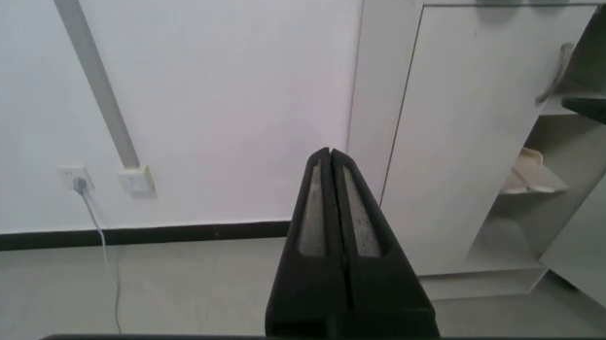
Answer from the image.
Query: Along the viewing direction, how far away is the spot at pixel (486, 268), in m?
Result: Roughly 0.847 m.
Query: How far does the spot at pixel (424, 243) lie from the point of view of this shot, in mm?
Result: Looks like 730 mm.
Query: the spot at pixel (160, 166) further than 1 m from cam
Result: No.
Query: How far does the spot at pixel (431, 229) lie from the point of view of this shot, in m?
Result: Roughly 0.701 m from the viewpoint.
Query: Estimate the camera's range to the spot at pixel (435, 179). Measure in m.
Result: The spot at pixel (435, 179) sits about 0.603 m away.
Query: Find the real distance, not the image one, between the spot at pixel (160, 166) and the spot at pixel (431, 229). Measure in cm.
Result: Estimated: 70.4 cm.
